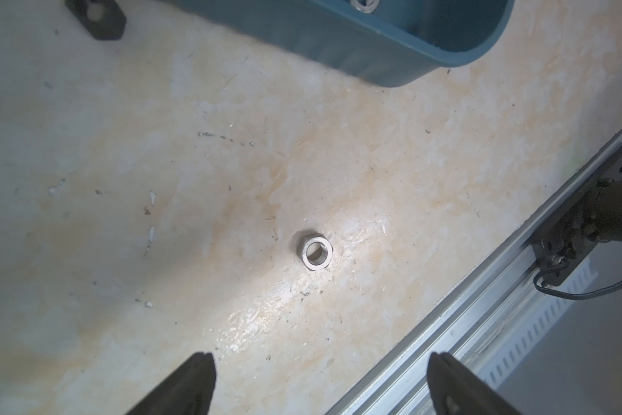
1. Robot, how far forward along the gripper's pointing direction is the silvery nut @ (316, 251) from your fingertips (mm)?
Around 88 mm.
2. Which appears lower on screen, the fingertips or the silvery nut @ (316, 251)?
The fingertips.
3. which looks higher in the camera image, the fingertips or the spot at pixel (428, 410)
The fingertips.
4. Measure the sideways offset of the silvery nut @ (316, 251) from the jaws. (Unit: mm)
2 mm right.
